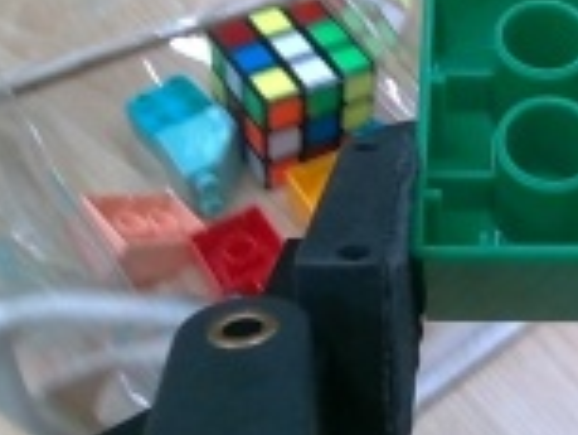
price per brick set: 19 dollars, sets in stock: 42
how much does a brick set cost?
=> 19 dollars
Check if the spot at x=323, y=54 is closer to camera than the spot at x=530, y=107.
=> no
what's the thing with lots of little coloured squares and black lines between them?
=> a rubik's cube
Please report the distance between the lens and the cube at pixel x=289, y=85. Tell me briefly.
=> Somewhere near 13.9 inches.
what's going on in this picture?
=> a black gripper is up close next to a green toy brick, with a puzzle cube and some colourful bricks on clear plastic over a wooden surface behind it.
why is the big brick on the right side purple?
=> it isn't purple, it's green.
What is the depth value of the green building brick at pixel x=553, y=130? Tell me briefly.
=> Roughly 3.3 inches from the viewpoint.
